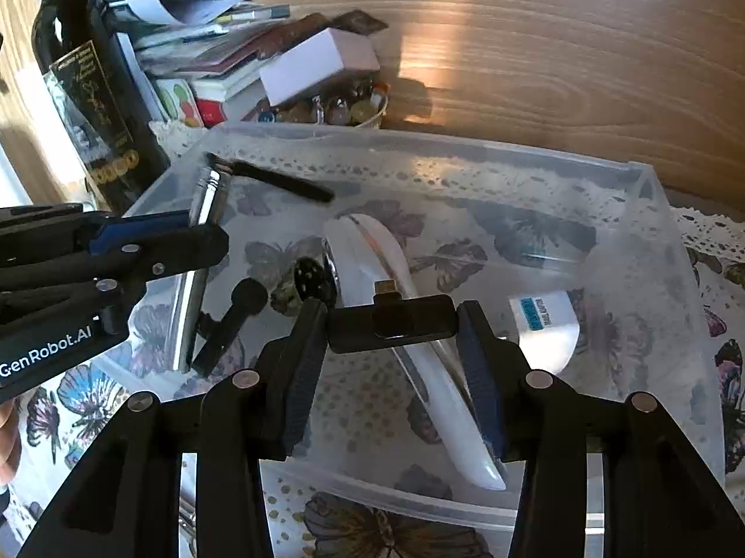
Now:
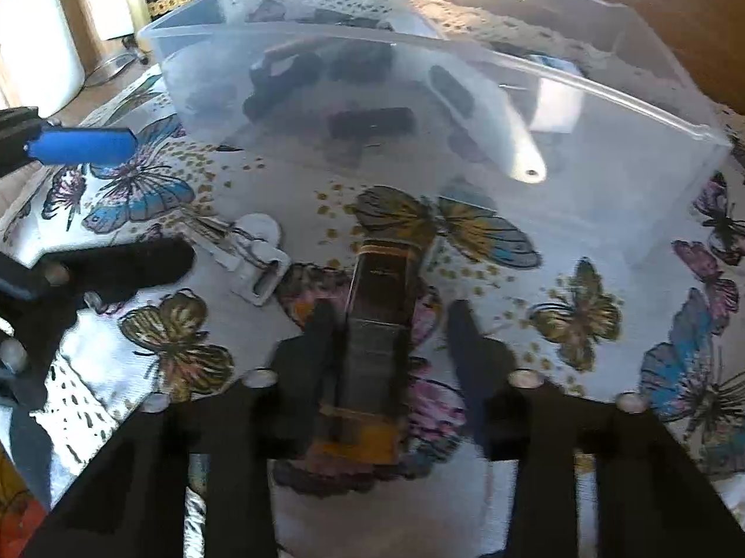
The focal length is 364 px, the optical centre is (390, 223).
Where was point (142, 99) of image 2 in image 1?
hidden
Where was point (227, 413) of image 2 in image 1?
on the gripper
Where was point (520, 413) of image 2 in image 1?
on the gripper
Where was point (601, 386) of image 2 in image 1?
out of view
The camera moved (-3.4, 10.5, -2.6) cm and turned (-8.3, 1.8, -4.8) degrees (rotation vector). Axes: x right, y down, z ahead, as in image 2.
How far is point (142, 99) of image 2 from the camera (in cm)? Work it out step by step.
In image 1: hidden, so can't triangulate
Depth ≈ 22.0 cm
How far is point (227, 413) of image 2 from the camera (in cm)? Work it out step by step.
In image 1: it moves with the camera, so can't triangulate
Depth ≈ 6.3 cm
